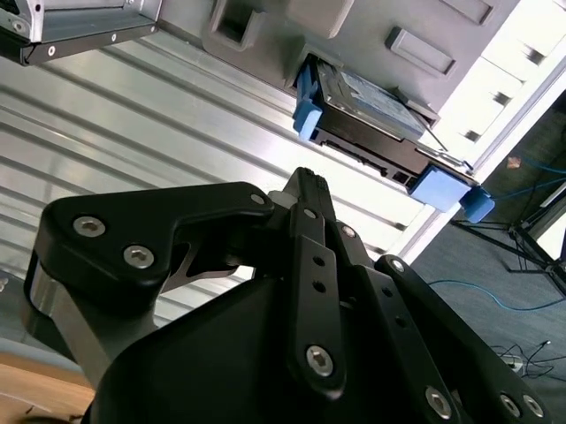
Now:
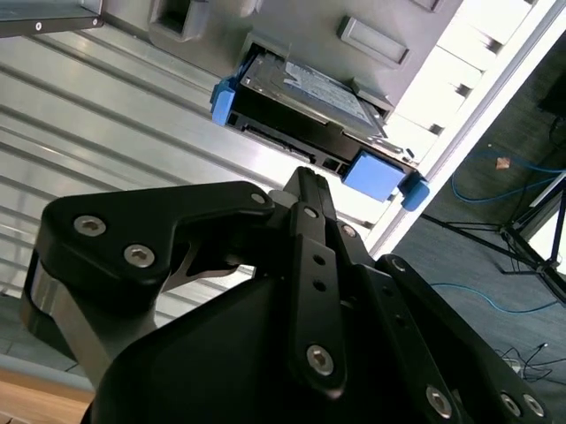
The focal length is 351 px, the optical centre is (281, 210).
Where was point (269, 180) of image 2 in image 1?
hidden
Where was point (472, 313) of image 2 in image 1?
[477, 310]
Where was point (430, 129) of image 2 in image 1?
[466, 135]
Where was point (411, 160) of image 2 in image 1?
[472, 173]
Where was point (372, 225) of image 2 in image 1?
[405, 227]
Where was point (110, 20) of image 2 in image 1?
[164, 26]
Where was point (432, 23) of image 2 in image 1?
[479, 35]
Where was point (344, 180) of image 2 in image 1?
[412, 192]
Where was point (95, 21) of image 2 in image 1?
[152, 28]
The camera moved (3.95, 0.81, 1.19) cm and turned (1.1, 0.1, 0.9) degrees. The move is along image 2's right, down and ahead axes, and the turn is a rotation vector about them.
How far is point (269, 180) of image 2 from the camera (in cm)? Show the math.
In image 1: hidden, so can't triangulate
Depth ≈ 35.8 cm
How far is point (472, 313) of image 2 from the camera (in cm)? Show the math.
In image 1: (477, 310)
Lens distortion: small
Without the rotation = (477, 310) rotated by (-1.1, -0.1, -0.9) degrees = (479, 314)
Parallax in x = 479 − 472 = 7 px, too small to triangulate
Depth ≈ 154.8 cm
